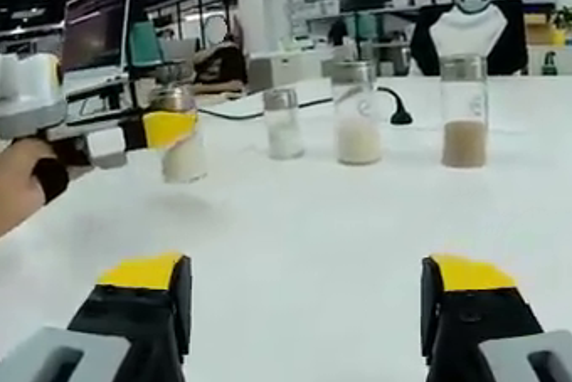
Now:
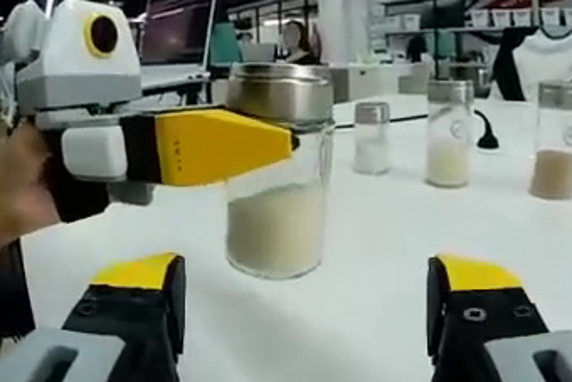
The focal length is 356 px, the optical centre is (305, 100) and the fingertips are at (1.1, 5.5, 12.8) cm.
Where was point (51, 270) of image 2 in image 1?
out of view
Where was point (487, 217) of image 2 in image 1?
[400, 191]
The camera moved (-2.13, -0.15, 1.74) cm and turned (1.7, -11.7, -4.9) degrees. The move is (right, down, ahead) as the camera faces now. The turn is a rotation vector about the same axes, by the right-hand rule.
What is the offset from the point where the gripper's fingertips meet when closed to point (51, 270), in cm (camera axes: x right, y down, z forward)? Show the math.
In image 1: out of view, so can't triangulate
Estimated depth ≈ 21.0 cm
Right of the camera ≈ -20.6 cm
Down from the camera ≈ 13.8 cm
Offset = (right, down, depth) − fingertips = (-20.6, 13.8, 21.0) − (1.1, 5.5, 12.8) = (-21.7, 8.3, 8.2) cm
Would closing now pinch that exact spot? no
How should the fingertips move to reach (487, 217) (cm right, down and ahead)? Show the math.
In image 1: (400, 191)
Lens distortion: too large to triangulate
Estimated depth ≈ 29.3 cm
Right of the camera ≈ 17.2 cm
Down from the camera ≈ 11.1 cm
Offset = (right, down, depth) − fingertips = (17.2, 11.1, 29.3) − (1.1, 5.5, 12.8) = (16.1, 5.6, 16.5) cm
Would closing now pinch that exact spot? no
